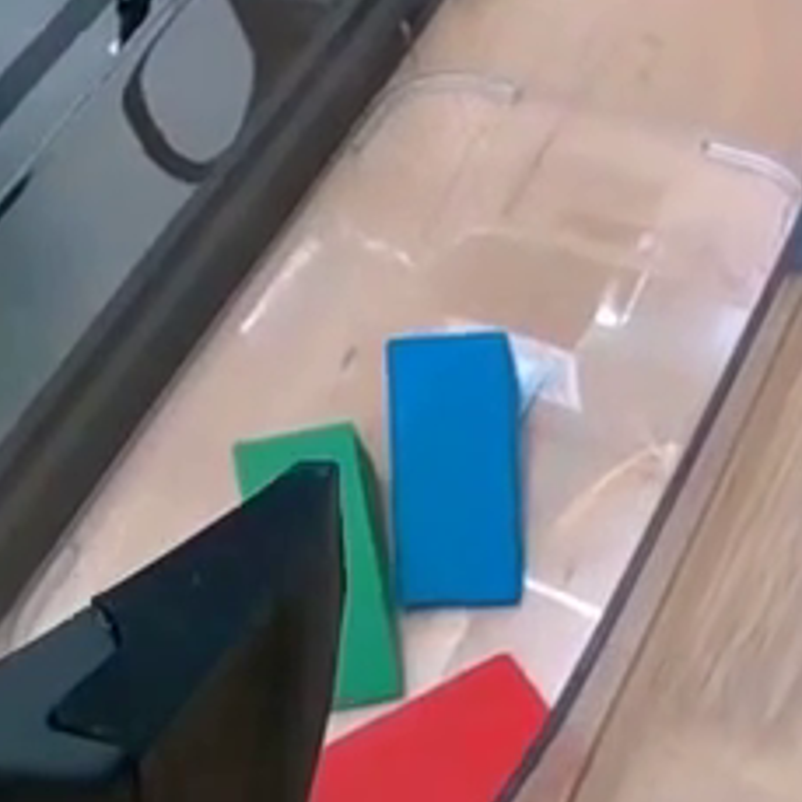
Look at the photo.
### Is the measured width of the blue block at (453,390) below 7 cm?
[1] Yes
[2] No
1

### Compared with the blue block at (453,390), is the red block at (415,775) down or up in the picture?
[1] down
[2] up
1

